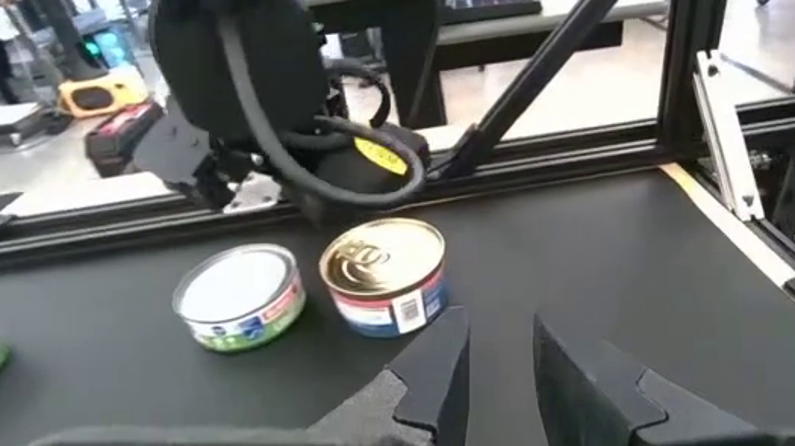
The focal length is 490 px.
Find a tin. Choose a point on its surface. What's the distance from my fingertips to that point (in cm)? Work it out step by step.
Where the fingertips would meet: at (500, 336), depth ≈ 11.0 cm
Tin: at (382, 262), depth ≈ 33.1 cm
Ahead = object depth - fingertip depth = 33.1 - 11.0 = 22.1 cm
Right of the fingertips ≈ -5.9 cm
Down from the fingertips ≈ -1.1 cm
Straight-line distance = √(ahead² + right² + down²) = √(22.1² + (-5.9)² + (-1.1)²) = 22.9 cm
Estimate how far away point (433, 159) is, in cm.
49.5
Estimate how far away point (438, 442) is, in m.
0.06
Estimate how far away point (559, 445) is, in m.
0.09
